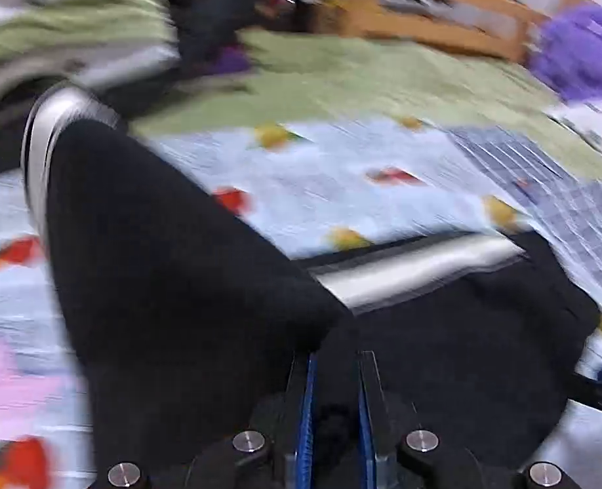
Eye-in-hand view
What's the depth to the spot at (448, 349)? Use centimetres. approx. 32.2 cm
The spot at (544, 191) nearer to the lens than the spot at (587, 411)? no
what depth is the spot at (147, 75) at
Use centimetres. approx. 57.5 cm
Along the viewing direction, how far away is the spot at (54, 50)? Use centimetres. approx. 45.3 cm
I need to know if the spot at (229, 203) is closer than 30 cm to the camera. no
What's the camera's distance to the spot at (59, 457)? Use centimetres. approx. 22.9 cm
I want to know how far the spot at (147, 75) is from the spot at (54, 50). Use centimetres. approx. 16.4 cm
